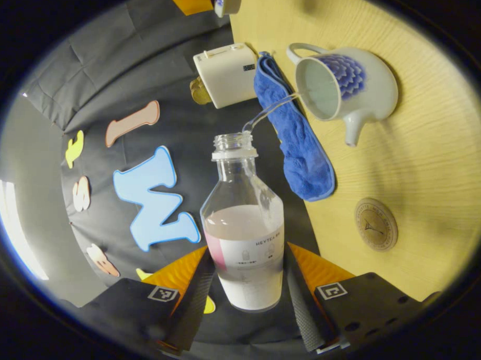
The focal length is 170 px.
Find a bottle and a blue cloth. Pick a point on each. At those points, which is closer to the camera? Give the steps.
Bottle: at (243, 207), depth ≈ 9.8 cm
Blue cloth: at (308, 167), depth ≈ 33.7 cm
Depths: 9.8 < 33.7
Closer: bottle
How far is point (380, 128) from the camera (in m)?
0.137
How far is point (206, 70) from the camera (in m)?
0.346
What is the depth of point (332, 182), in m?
0.293
